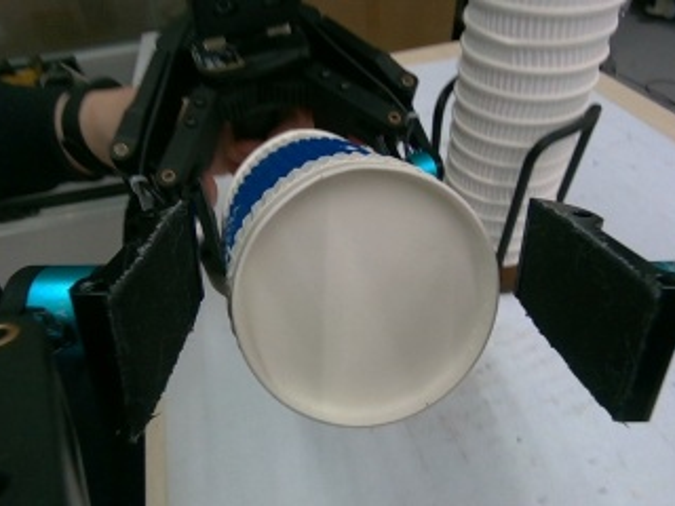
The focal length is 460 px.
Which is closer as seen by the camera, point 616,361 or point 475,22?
point 616,361

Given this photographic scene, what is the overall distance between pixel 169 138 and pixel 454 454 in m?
0.223

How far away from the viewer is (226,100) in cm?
19.4

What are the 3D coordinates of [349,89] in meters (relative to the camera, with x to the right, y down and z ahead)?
(0.005, -0.068, 0.192)

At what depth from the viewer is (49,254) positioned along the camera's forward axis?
54.13 inches

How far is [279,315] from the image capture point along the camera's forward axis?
0.094 metres

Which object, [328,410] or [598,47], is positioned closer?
[328,410]

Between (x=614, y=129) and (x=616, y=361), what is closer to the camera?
(x=616, y=361)

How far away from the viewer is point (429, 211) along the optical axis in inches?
3.67

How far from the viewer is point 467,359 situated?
103 mm

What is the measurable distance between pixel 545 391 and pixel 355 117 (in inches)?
8.16

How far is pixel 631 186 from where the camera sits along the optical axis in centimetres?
41.9

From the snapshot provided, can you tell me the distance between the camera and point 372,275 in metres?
0.096

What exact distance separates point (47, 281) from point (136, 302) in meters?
0.020

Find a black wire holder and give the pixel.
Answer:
(528,176)

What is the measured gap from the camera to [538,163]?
0.278 meters

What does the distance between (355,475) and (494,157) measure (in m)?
0.203

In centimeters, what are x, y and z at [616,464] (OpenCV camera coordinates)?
(15.1, 11.5, 25.1)
